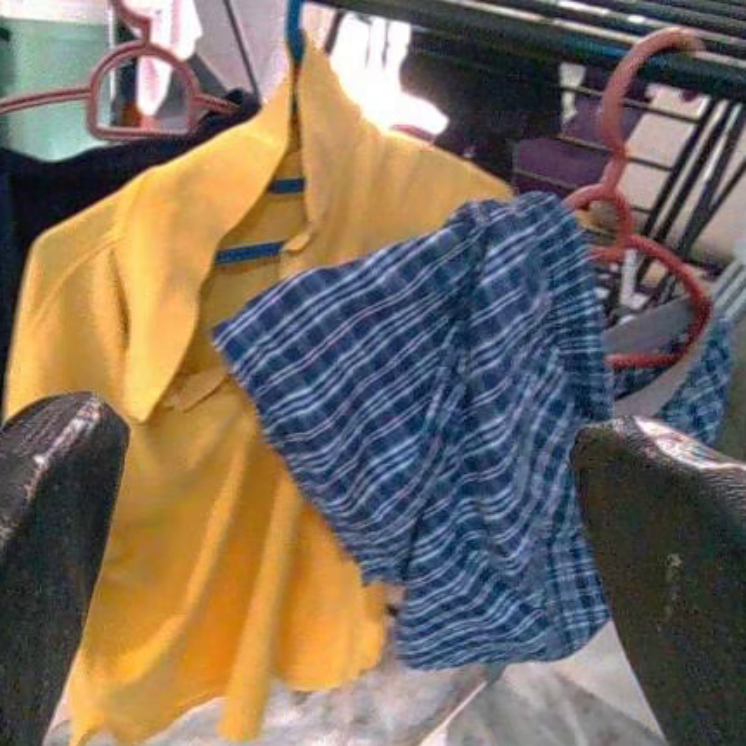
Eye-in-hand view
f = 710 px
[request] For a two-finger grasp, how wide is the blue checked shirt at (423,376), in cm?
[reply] 17.5 cm
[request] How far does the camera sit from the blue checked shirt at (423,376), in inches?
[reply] 14.1 in
